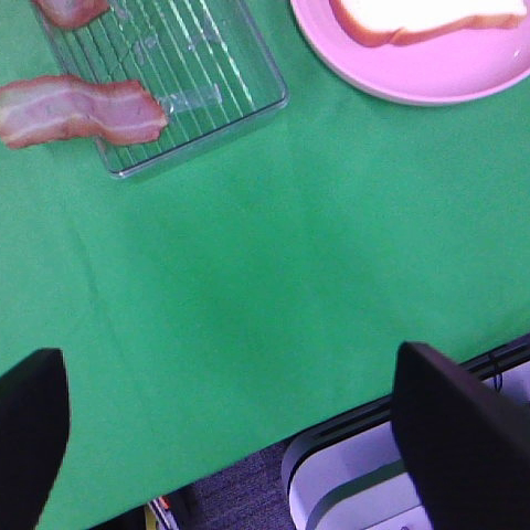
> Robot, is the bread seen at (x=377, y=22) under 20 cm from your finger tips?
no
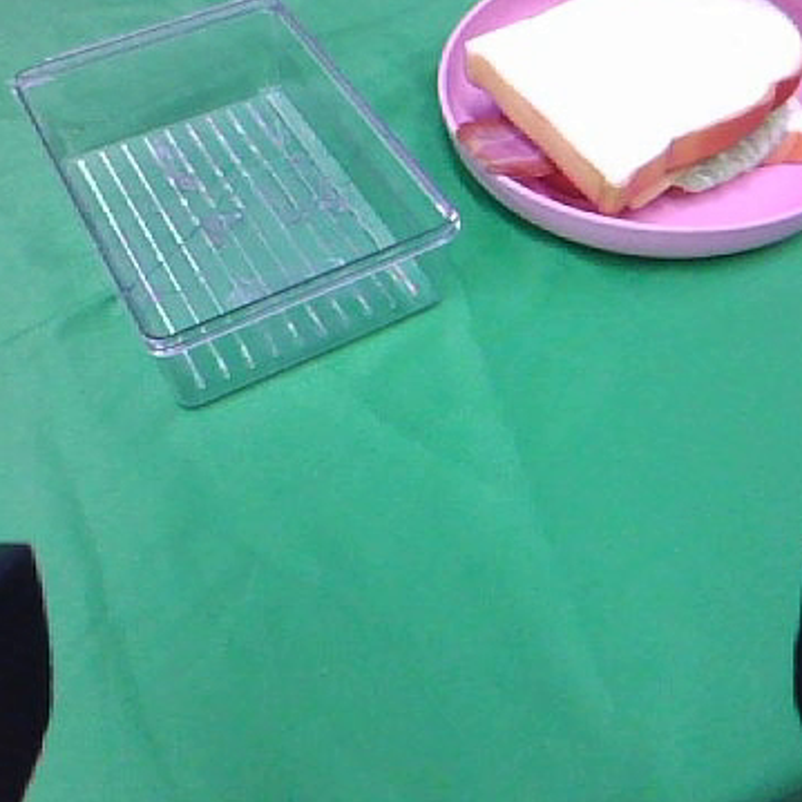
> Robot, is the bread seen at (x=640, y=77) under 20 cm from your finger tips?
no
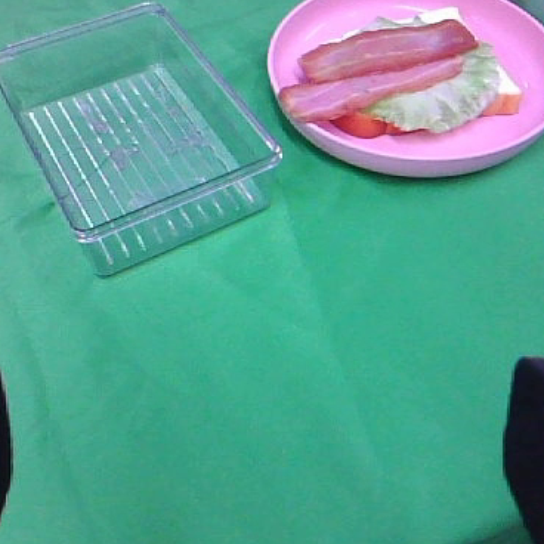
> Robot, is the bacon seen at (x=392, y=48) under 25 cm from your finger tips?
no
